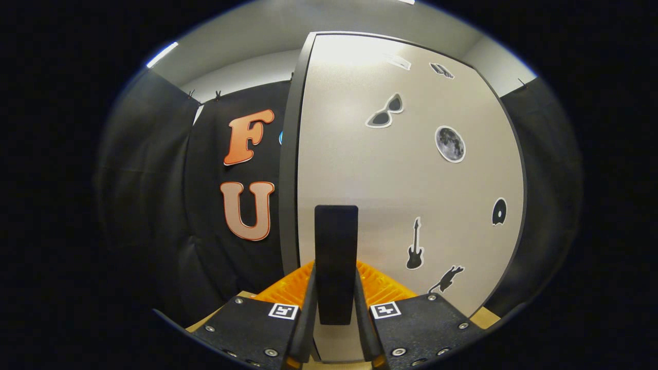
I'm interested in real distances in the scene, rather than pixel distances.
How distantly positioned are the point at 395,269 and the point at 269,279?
0.731 metres

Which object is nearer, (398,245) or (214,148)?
(398,245)

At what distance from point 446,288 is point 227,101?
4.246 ft

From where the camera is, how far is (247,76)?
0.795m

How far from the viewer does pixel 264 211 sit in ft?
2.171

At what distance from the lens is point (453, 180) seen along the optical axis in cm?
14.8

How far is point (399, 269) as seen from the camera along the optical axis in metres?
0.147

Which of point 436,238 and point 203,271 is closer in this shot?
point 436,238

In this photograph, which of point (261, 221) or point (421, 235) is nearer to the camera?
point (421, 235)

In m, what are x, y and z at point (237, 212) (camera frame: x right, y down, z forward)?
(-0.439, 0.109, 0.679)

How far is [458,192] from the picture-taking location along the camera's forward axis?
14.6cm

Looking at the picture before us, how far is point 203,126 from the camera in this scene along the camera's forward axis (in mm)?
719

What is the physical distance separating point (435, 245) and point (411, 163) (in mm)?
103

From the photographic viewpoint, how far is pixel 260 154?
0.688 metres

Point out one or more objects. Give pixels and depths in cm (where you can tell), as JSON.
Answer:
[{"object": "moon sticker", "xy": [451, 143]}, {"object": "door handle", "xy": [335, 257]}, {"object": "guitar sticker", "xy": [415, 243], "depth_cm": 14.9}, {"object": "shoe cabinet door", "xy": [412, 205], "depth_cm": 15.3}]

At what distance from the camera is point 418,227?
15.0 cm

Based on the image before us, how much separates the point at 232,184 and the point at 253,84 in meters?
0.768

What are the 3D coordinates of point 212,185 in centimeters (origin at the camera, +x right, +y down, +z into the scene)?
(-62.0, -3.9, 70.2)
